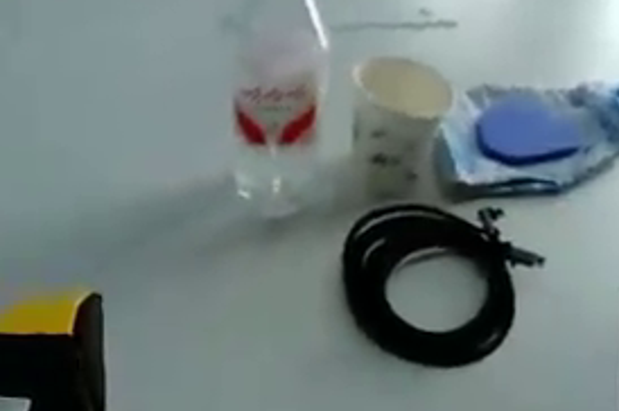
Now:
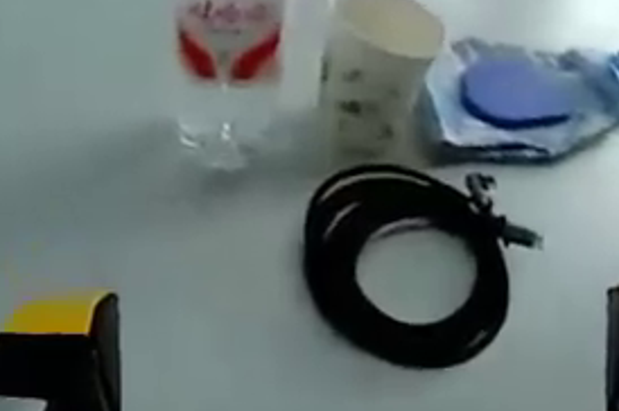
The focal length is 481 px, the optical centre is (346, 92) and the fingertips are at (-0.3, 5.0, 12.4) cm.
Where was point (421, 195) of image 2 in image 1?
[439, 228]
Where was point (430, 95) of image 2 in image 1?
[446, 143]
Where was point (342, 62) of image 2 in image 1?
[368, 123]
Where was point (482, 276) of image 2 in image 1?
[492, 291]
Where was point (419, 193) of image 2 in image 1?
[437, 226]
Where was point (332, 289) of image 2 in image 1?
[367, 308]
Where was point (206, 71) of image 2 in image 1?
[258, 138]
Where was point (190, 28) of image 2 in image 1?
[244, 106]
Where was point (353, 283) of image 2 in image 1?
[384, 302]
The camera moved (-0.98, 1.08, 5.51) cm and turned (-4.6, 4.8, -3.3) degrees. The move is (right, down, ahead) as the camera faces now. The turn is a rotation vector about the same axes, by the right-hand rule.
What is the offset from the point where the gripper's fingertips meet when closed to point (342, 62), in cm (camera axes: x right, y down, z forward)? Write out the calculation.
Same point in image 1: (368, 123)
Lens distortion: small
Without the rotation = (368, 123) rotated by (4.6, -4.8, 3.3) degrees = (327, 84)
Disparity in y = 84 - 62 = 22 px
Pixels from centre = 84 - 92 = -8 px
Depth = (focal length * move down - pixels from centre * move ahead) / disparity = (481 * 1.08 - (-8) * 5.51) / 22 = (519.48 - (-44.08)) / 22 = 563.56 / 22 = 25.6 cm
Right of the camera = (x - centre x) * depth / focal length = (342 - 346) * 25.6 / 481 = -0.2 cm
Down from the camera = (y - centre y) * depth / focal length = (62 - 92) * 25.6 / 481 = -1.6 cm
Offset = (right, down, depth) - fingertips = (-0.2, -1.6, 25.6) - (-0.3, 5.0, 12.4) = (0.1, -6.6, 13.2) cm
If I closed now, would that point be between the fingertips? no
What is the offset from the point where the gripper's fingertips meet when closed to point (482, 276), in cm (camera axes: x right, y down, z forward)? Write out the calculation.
Same point in image 1: (492, 291)
Lens distortion: too large to triangulate
Depth ≈ 22.4 cm
Right of the camera ≈ 6.9 cm
Down from the camera ≈ 9.3 cm
Offset = (right, down, depth) - fingertips = (6.9, 9.3, 22.4) - (-0.3, 5.0, 12.4) = (7.2, 4.3, 10.0) cm
If I closed now, would that point be between the fingertips? no
